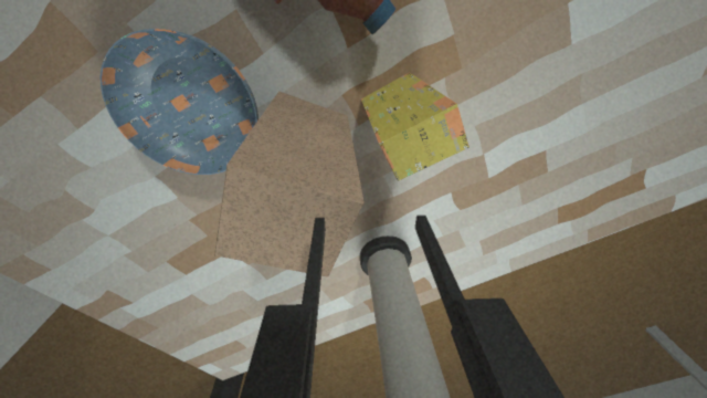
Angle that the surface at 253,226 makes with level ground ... 0 degrees
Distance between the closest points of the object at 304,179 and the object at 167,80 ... 0.9cm
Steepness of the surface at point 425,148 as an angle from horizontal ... 0 degrees
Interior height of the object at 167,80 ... 3.6cm
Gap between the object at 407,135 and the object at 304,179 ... 2.4cm
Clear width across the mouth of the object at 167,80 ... 14.4cm
